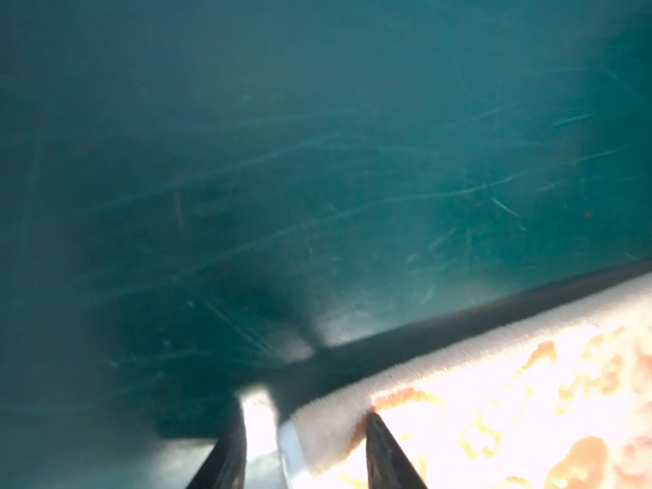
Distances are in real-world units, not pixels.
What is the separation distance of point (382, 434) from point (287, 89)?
0.320 feet

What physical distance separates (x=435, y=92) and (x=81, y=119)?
105mm

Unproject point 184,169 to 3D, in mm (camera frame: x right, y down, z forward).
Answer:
(-40, -20, 75)

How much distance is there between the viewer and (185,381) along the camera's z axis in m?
0.086

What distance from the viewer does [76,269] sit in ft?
0.231

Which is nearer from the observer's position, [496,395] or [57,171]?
[57,171]

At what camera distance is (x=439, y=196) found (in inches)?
4.17

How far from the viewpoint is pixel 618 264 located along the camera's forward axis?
0.494 feet

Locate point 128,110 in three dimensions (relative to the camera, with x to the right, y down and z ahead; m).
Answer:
(-0.052, -0.033, 0.068)

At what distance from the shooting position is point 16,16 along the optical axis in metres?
0.058

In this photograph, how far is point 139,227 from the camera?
0.074 meters

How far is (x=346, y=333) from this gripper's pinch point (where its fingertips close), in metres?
0.029

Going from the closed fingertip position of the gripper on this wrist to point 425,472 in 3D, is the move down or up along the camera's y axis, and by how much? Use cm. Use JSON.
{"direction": "down", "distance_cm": 3.4}

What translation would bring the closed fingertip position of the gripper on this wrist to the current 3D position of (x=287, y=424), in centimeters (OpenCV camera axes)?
(-0.7, 0.7, 0.4)

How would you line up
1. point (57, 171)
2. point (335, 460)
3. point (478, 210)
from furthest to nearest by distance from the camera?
1. point (478, 210)
2. point (335, 460)
3. point (57, 171)

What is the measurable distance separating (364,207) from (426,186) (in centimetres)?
2.6

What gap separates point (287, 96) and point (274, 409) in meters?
0.100

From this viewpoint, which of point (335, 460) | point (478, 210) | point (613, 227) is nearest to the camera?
point (335, 460)

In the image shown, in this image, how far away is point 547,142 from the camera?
0.119 m

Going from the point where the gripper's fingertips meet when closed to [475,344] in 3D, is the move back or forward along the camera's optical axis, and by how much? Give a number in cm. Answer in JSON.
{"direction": "forward", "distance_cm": 2.4}

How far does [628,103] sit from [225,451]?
0.200 metres

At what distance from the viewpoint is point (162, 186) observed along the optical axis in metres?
0.074

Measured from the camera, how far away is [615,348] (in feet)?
0.459

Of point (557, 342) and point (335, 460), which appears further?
point (557, 342)

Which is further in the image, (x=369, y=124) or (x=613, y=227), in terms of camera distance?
(x=613, y=227)

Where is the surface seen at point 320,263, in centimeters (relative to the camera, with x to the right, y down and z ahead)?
(-0.2, 0.6, 9.5)

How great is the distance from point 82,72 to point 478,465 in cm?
19.3
